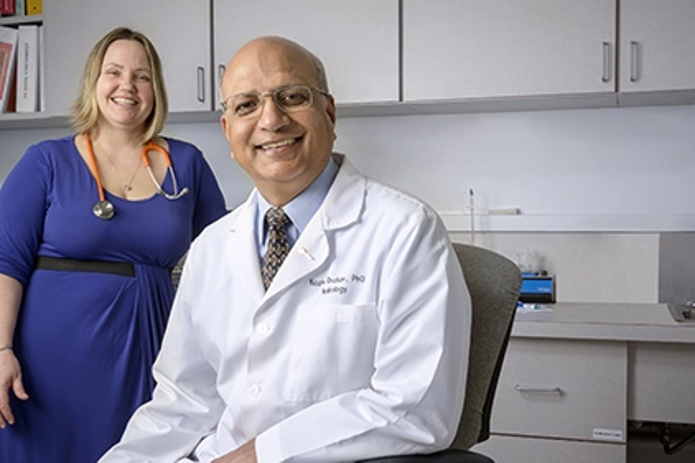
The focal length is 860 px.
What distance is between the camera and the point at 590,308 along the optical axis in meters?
2.51

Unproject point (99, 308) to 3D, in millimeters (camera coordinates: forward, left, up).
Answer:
(1884, 544, -170)

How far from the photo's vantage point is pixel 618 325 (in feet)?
7.05

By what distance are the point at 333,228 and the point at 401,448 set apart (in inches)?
14.0

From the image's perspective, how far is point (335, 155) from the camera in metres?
1.47

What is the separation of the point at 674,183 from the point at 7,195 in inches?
76.1

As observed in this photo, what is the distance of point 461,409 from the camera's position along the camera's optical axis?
1.25 metres

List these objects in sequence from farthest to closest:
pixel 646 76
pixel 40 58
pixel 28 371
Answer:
pixel 40 58, pixel 646 76, pixel 28 371

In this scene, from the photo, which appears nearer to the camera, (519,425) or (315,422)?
(315,422)

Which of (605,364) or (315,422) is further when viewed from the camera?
(605,364)

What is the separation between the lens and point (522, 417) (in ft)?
7.32

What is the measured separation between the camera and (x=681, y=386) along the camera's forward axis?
2.16 meters

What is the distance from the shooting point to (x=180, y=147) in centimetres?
202

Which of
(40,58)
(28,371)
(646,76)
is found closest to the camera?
(28,371)

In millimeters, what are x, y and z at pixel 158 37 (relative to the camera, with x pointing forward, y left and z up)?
(2772, 603, 621)

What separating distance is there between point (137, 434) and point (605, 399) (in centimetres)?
127

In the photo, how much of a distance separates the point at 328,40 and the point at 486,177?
2.25 ft

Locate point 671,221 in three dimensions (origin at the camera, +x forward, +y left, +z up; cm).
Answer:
(264, -99, 3)

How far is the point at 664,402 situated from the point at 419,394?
1243 millimetres

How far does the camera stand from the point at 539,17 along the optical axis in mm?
2443

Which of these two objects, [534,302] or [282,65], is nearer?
[282,65]

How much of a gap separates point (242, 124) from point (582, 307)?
1527 mm

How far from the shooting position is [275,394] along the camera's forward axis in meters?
1.29
